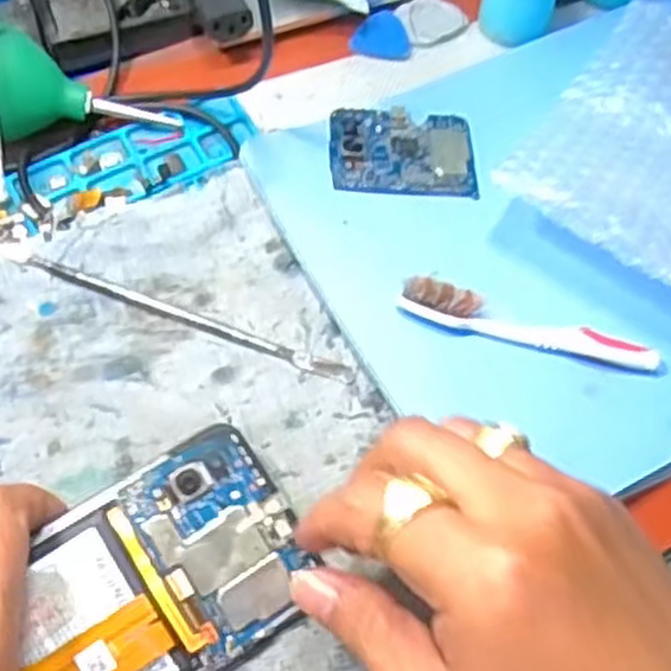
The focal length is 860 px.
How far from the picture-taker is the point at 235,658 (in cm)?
28.4

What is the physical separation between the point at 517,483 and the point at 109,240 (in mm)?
209

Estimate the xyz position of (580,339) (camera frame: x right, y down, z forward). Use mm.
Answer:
(100, 2, 353)

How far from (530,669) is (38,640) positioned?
0.158m

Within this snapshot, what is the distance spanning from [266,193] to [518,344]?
0.409 ft

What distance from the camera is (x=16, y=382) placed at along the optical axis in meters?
0.334

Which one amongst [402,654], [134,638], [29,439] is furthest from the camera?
[29,439]

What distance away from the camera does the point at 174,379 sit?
0.339 meters

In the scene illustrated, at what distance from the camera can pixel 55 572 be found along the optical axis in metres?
0.279

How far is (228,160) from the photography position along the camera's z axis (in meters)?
0.384

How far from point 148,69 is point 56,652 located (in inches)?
10.74

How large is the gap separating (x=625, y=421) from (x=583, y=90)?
0.160 metres

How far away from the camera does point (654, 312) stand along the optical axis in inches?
14.47

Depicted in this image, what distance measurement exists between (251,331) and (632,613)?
0.610 ft

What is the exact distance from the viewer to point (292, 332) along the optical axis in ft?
1.155

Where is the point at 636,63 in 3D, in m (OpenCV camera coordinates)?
(0.141, -0.127, 0.411)

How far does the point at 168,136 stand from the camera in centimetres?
39.2

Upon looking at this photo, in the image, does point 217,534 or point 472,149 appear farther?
point 472,149

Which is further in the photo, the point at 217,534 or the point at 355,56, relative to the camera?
the point at 355,56

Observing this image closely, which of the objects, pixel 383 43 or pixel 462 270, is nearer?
pixel 462 270

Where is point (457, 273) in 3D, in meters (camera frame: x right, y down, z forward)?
(0.052, -0.026, 0.367)

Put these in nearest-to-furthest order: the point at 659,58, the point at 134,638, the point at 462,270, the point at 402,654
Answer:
1. the point at 402,654
2. the point at 134,638
3. the point at 462,270
4. the point at 659,58

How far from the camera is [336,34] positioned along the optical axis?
0.448 m
